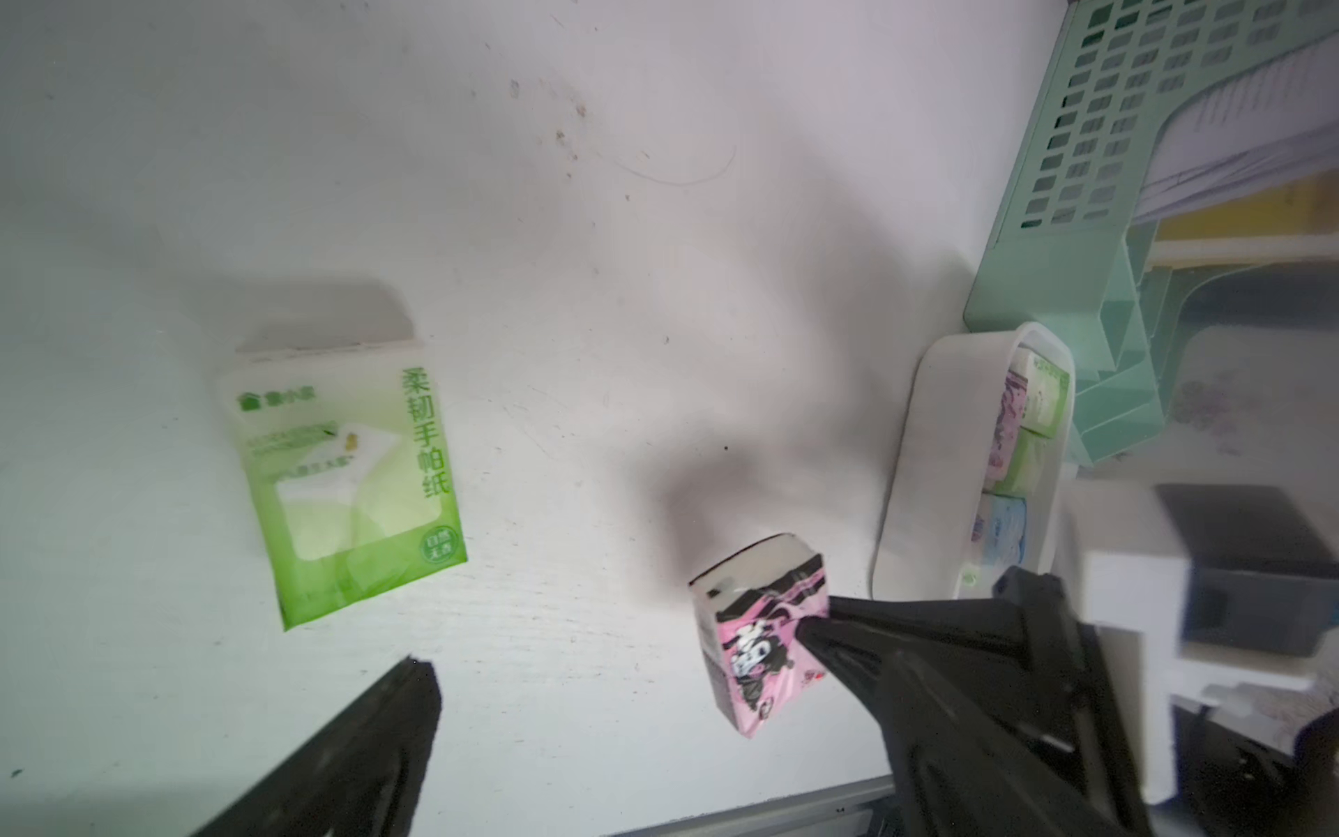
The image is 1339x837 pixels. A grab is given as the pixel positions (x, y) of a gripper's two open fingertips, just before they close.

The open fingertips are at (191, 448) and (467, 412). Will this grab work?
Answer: Yes

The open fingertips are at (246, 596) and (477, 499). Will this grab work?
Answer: Yes

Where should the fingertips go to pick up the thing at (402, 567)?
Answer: [[215, 498], [470, 437]]

